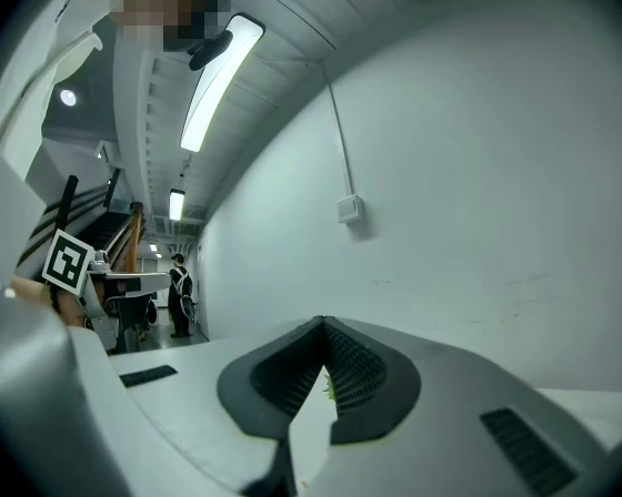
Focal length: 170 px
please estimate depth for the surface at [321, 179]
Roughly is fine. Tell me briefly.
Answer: Depth: 771 mm.
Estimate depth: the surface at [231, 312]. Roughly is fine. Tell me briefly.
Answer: 1680 mm or so.
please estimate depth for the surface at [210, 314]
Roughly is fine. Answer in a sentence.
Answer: It's about 2563 mm away.
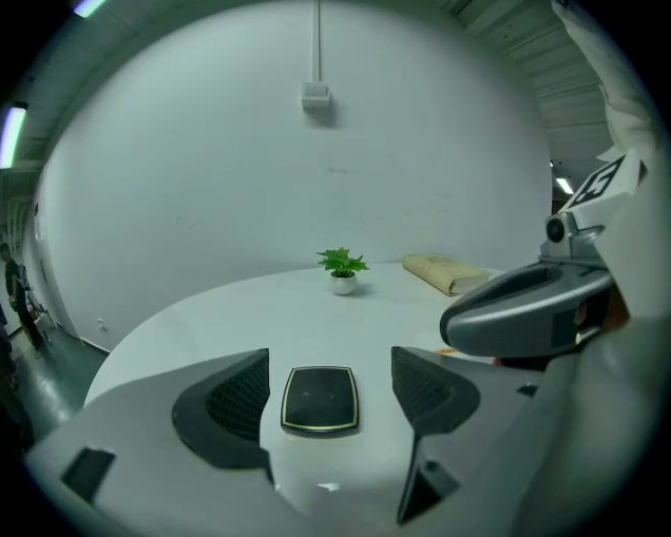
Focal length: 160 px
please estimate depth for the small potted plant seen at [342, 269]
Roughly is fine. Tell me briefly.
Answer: Depth: 317 mm.
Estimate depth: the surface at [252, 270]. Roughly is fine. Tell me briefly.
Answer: 538 mm or so.
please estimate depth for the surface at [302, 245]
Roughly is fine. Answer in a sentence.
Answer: It's about 536 mm away.
